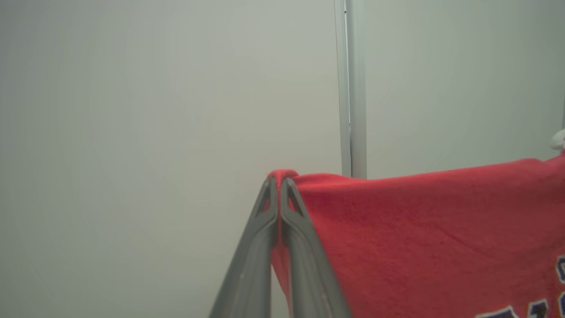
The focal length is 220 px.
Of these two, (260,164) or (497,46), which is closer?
(260,164)

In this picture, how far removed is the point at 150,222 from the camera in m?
0.42

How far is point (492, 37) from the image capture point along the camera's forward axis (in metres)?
0.61

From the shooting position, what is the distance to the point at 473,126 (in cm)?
69.4

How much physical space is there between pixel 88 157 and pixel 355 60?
616 mm

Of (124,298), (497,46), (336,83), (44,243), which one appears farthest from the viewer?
(497,46)

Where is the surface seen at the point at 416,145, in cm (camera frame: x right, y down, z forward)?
(39.3, -7.1, 62.9)

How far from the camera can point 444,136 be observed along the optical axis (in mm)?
659

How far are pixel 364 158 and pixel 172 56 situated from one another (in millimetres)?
504

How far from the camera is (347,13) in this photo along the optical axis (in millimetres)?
516

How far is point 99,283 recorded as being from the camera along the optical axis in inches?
15.61

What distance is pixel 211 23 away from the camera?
1.386 ft

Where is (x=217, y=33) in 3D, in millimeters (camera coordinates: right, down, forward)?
(-131, -275, 429)

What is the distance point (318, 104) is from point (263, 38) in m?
0.19

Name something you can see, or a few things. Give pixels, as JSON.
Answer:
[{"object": "garment", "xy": [419, 230]}]

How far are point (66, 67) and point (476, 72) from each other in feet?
3.42

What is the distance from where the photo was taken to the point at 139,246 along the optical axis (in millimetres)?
417

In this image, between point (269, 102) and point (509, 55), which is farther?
point (509, 55)
